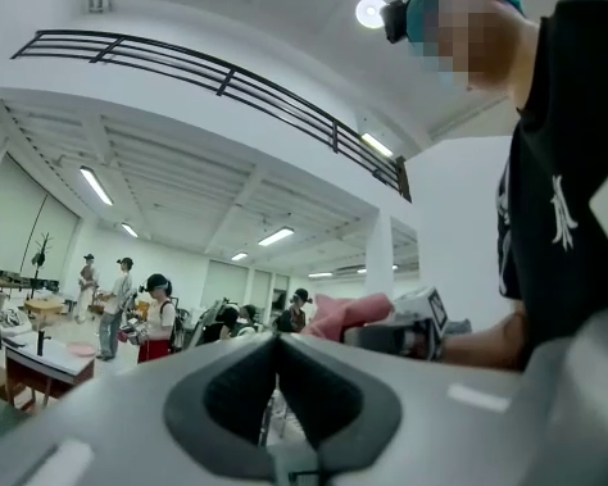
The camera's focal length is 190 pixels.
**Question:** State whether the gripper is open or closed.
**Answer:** Closed, with the tips together

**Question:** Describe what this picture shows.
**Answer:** A wide-angle view from a gripper shows a large white room with a balcony railing above, several people wearing headgear around work tables, and a person in a black shirt close by on the right next to some pink fabric.

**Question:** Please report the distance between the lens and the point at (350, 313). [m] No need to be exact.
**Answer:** ~0.2 metres.

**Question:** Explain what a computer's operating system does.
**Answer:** It manages the computer's hardware and lets other programs run on it.

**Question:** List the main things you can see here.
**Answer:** People, tables, ceiling lights, a black railing, pink cloth, gripper jaws

